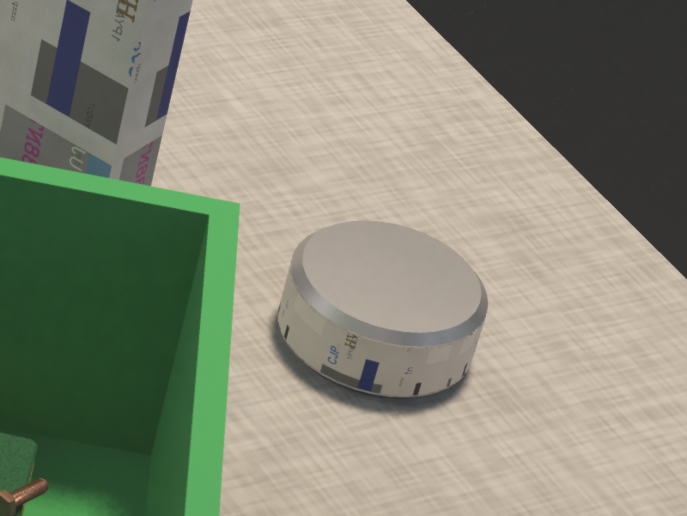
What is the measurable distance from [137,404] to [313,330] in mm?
103

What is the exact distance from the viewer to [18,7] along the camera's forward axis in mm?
1199

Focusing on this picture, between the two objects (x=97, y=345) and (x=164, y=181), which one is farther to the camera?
(x=164, y=181)

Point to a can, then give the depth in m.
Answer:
[382,309], 1.201 m

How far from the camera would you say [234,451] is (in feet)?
3.810

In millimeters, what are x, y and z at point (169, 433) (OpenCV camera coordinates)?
(-64, 64, 1068)

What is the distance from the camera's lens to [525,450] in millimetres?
1204

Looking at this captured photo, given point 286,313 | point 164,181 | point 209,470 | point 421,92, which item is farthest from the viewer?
point 421,92

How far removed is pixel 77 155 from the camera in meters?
1.214

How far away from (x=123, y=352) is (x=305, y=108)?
11.55 inches

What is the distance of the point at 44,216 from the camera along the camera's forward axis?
3.536 feet

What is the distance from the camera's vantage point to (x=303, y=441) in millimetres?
1176

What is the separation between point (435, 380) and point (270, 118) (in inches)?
8.16

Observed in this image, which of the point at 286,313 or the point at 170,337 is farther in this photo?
the point at 286,313

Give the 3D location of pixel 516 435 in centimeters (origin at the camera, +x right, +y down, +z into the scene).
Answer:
(7.2, 7.4, 121.1)

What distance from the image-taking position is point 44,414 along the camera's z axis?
1132 mm

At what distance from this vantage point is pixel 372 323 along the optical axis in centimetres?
119.1

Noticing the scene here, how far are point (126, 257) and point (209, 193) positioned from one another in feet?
0.716
